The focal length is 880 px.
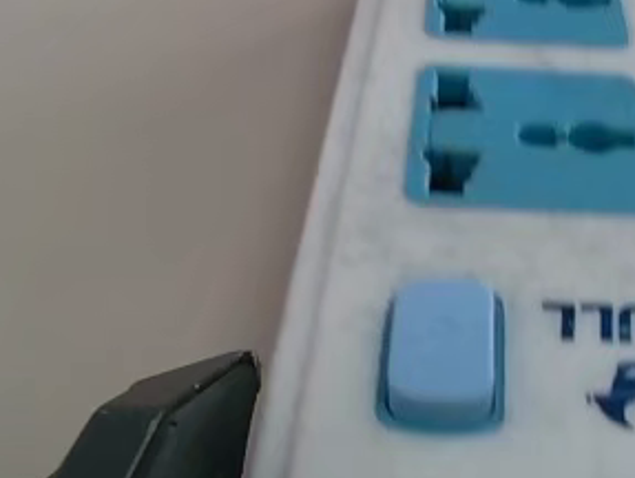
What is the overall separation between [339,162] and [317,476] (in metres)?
0.050

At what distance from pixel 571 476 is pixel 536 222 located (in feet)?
0.122

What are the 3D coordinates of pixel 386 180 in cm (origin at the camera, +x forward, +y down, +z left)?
(11.4, -0.7, -0.9)

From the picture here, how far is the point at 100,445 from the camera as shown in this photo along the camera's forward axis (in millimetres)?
77

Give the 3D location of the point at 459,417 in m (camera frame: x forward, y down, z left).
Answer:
(0.084, 0.018, -0.014)

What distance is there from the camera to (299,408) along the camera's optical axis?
0.088 m

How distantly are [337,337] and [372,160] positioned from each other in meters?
0.032

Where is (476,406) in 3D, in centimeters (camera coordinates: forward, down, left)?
(8.4, 1.6, -1.6)

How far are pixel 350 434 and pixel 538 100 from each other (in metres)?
0.063

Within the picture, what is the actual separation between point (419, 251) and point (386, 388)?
0.022 m

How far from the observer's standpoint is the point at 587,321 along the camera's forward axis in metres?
0.094

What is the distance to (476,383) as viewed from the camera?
85 mm

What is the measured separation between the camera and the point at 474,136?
0.394 ft

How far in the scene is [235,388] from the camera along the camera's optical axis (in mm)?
99

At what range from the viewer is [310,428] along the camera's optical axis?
0.086m

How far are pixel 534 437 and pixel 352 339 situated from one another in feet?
0.073

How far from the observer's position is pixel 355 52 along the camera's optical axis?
0.139 meters

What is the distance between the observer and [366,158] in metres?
0.118
